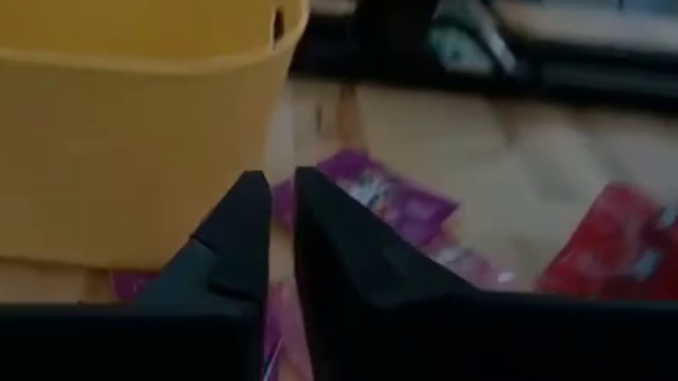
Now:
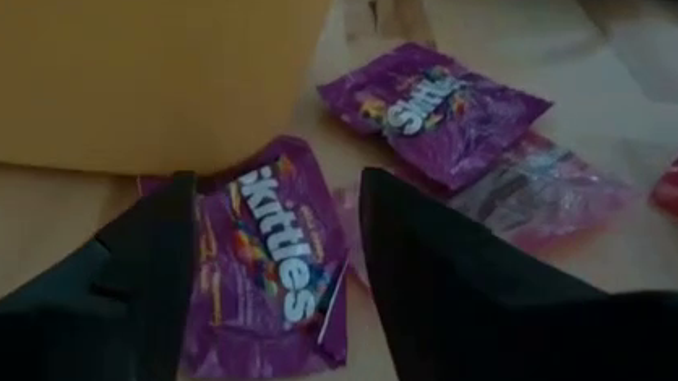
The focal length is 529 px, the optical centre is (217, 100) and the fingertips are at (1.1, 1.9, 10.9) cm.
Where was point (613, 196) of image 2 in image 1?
[504, 285]
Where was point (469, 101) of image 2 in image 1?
[391, 203]
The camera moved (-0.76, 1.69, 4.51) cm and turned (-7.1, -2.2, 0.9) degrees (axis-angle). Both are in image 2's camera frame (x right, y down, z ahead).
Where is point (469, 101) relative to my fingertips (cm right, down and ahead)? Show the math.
Same point in image 1: (391, 203)
Lens distortion: small
With the camera's turn undone = (391, 203) rotated by (7.1, 2.2, -0.9) degrees = (412, 134)
Disparity in x = 412 - 469 = -57 px
Pixels from centre = 412 - 217 = 195 px
Depth = (focal length · move right - pixels from centre · move ahead) / disparity = (529 · (-0.76) - 195 · 4.51) / (-57) = (-402.04 - 879.45) / (-57) = -1281.49 / (-57) = 22.5 cm
Right of the camera = (x - centre x) · depth / focal length = (469 - 217) · 22.5 / 529 = 10.7 cm
Down from the camera = (y - centre y) · depth / focal length = (101 - 100) · 22.5 / 529 = 0.0 cm
Offset = (right, down, depth) - fingertips = (10.7, 0.0, 22.5) - (1.1, 1.9, 10.9) = (9.6, -1.9, 11.6) cm
Would closing now pinch that exact spot? no
